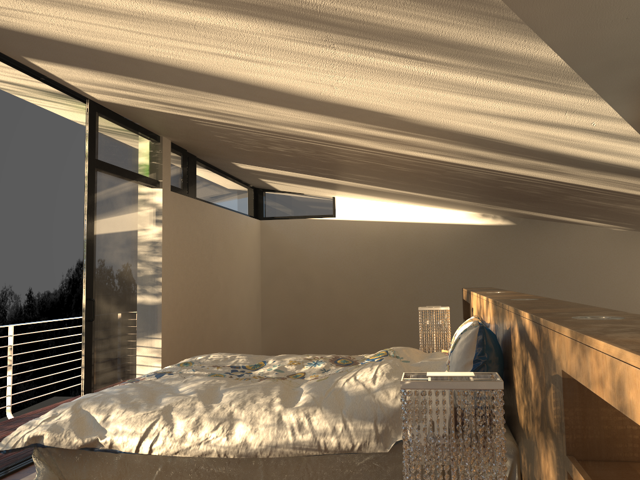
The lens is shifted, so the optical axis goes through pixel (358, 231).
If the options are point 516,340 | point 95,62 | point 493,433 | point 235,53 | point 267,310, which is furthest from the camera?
point 267,310

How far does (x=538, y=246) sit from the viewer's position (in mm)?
7549

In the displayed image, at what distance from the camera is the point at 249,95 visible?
11.4ft

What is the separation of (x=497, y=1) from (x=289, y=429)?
1780 millimetres

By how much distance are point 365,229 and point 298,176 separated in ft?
5.48

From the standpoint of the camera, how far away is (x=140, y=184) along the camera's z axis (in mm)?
4837

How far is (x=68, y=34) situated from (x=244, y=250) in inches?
185

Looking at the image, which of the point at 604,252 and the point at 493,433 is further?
the point at 604,252

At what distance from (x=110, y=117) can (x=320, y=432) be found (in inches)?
131

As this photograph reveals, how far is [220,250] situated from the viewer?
652 centimetres

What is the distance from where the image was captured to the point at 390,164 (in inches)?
199

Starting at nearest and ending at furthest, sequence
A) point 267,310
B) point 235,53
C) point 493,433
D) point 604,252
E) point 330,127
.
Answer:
point 493,433 → point 235,53 → point 330,127 → point 604,252 → point 267,310

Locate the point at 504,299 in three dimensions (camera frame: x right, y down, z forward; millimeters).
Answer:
(759, 353, 2872)

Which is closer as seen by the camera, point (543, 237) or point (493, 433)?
point (493, 433)

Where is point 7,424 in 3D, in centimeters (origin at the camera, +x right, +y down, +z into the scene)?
(-279, 153, 439)

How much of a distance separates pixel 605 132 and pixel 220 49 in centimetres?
222

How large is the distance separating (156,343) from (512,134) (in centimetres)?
358

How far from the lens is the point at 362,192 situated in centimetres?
722

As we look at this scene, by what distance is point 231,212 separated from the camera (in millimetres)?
6932

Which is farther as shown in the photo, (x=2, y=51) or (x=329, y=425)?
(x=2, y=51)

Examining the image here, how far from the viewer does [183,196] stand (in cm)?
559

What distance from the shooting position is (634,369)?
2.87 ft

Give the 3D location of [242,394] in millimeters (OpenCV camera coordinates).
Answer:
(-512, 715, 2423)
